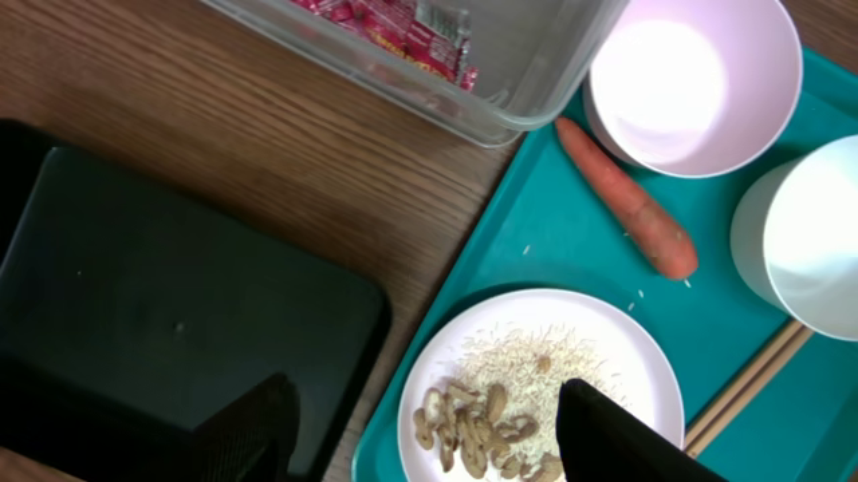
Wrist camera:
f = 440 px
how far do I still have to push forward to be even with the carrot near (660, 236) 6.8in in the pointing direction.
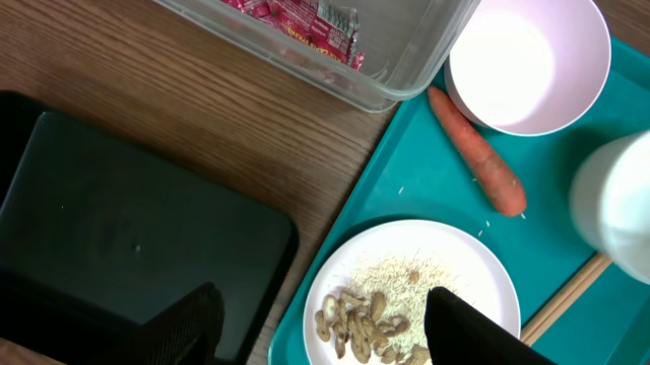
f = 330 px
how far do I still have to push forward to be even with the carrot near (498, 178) 6.8in in the pointing direction.
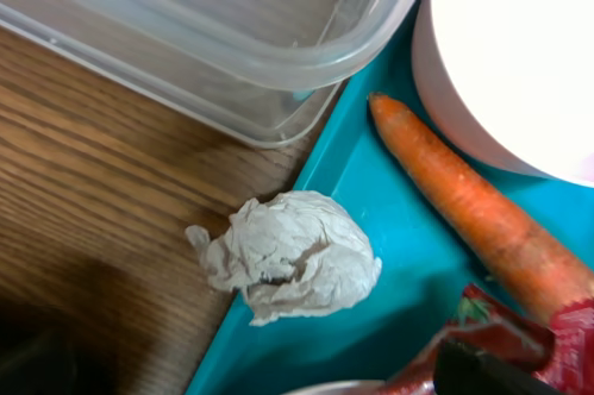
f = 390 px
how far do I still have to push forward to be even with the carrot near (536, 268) 1.9in in the pointing direction.
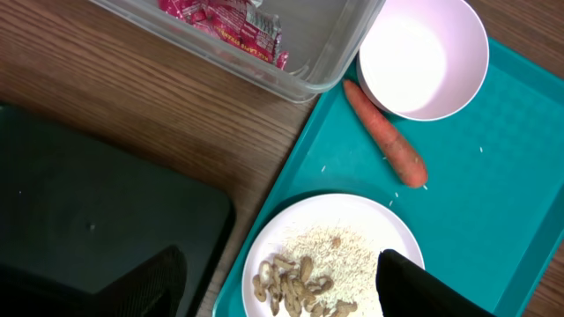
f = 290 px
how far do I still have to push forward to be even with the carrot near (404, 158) 7.1in in the pointing direction.
